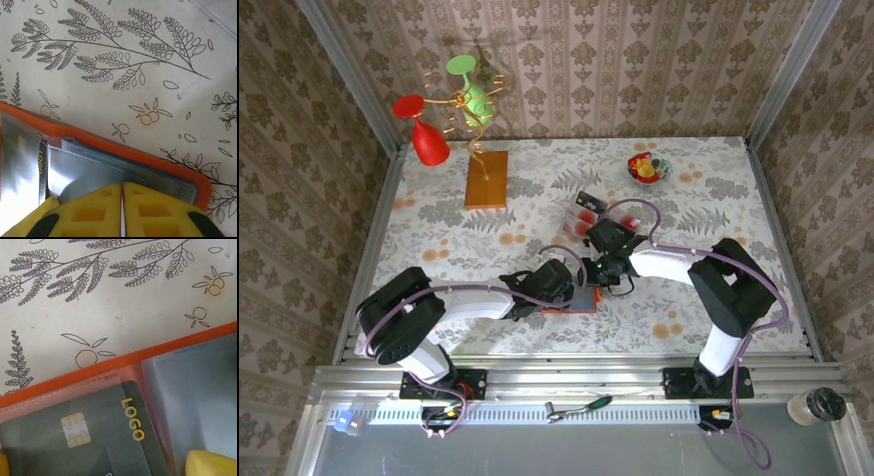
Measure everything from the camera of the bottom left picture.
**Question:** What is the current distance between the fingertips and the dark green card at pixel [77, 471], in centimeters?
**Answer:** 0.7

